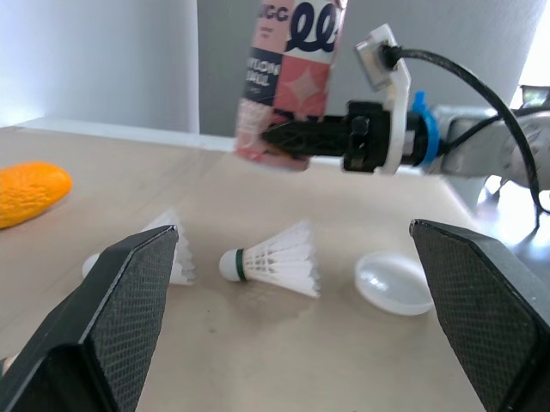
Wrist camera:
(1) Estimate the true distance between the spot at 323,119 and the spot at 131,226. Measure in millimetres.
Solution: 228 millimetres
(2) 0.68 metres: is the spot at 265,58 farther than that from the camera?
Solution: No
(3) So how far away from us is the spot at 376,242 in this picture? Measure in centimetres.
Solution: 34.4 centimetres
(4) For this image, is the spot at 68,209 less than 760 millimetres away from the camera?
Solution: Yes
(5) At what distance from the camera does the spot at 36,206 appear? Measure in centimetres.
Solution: 34.6 centimetres
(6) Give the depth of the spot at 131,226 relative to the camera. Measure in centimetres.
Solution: 35.9 centimetres
